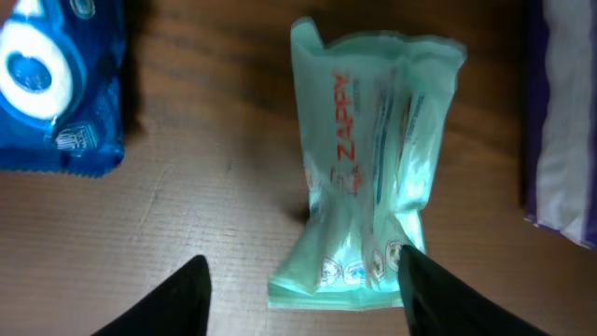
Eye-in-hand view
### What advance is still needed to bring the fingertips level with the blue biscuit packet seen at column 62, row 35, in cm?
2.6 centimetres or so.

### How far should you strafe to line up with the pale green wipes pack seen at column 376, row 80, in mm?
Roughly 27 millimetres to the right.

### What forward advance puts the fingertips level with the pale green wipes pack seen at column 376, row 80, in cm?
I'd say 3.4 centimetres.

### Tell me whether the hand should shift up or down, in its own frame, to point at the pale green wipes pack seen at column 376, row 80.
Move the gripper up.

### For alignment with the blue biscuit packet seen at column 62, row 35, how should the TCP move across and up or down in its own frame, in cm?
Move 7.0 centimetres to the left and 6.9 centimetres up.

